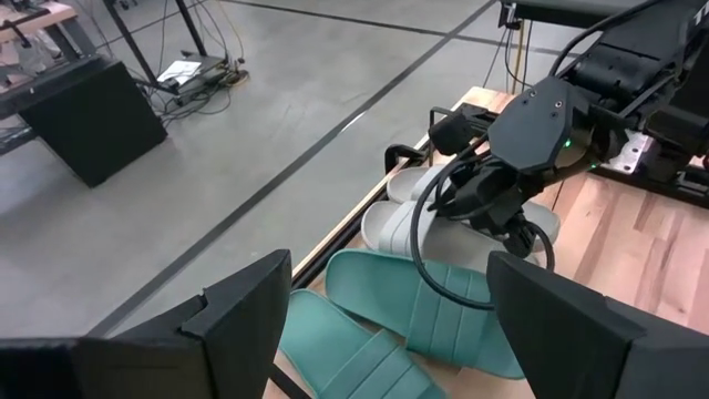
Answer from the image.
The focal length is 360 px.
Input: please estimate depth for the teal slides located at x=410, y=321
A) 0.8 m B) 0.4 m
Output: B
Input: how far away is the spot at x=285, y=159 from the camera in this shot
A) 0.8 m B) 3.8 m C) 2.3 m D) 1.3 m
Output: C
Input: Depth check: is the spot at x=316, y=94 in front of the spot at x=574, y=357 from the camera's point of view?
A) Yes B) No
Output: B
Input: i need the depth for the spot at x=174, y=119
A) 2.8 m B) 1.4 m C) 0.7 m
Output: A
